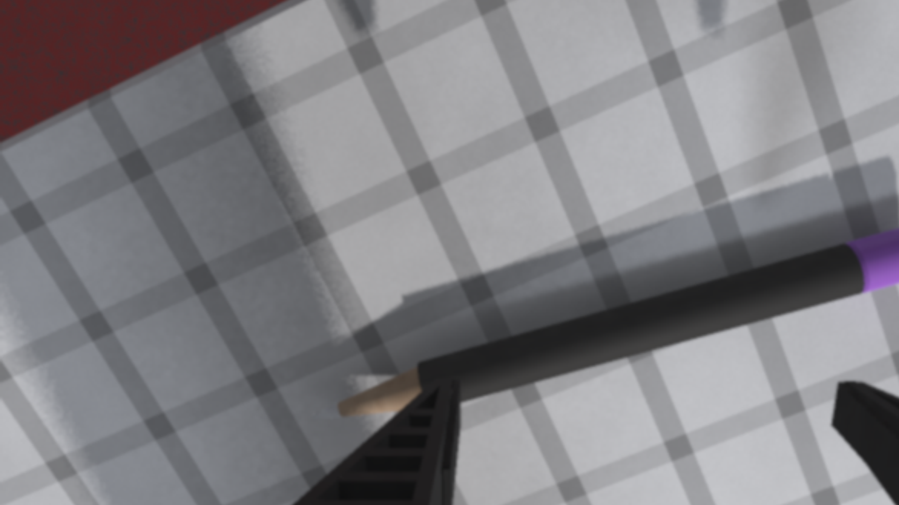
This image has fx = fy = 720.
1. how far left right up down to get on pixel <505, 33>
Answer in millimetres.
25mm left, 63mm up
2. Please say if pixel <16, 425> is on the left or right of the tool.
Left
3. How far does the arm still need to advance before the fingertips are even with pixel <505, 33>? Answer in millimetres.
About 43mm
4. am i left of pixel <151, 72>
No
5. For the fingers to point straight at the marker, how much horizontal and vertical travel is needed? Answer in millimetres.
8mm right, 3mm up
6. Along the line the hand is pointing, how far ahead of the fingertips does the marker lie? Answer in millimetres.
About 31mm
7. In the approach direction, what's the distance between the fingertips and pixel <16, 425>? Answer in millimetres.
About 41mm
